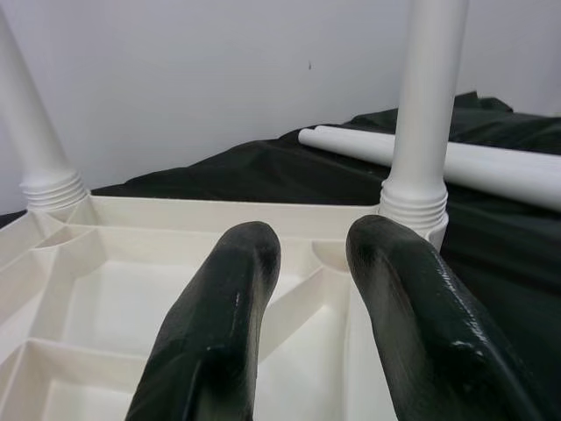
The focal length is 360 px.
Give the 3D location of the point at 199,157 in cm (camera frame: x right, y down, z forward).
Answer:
(-12.2, -7.4, 51.0)

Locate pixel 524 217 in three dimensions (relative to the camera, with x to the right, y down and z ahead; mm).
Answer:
(225, 9, 333)

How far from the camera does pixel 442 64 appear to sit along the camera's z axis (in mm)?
221

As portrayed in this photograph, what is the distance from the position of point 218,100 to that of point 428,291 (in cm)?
48.1

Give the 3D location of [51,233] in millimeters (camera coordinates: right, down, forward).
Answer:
(-206, 22, 311)

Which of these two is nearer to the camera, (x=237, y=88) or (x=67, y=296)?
(x=67, y=296)

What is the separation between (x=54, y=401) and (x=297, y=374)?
0.420ft

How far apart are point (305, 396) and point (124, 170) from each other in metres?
0.381

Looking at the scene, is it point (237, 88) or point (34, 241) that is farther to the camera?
point (237, 88)

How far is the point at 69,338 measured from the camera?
0.214 m

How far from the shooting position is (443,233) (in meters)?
0.281

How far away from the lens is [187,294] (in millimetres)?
66

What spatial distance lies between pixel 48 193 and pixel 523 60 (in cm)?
98.2

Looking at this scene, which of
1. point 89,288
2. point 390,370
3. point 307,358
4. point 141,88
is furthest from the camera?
point 141,88

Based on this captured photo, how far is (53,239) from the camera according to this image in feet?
0.996

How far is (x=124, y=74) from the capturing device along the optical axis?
421 mm

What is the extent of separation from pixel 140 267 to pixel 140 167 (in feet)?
0.704

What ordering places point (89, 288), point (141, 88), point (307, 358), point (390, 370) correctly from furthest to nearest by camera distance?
1. point (141, 88)
2. point (89, 288)
3. point (307, 358)
4. point (390, 370)

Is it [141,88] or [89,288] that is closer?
[89,288]

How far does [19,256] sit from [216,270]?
0.284 meters

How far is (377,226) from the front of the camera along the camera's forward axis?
0.293 ft

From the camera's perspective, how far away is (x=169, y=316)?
2.52 inches

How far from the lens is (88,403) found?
0.181m
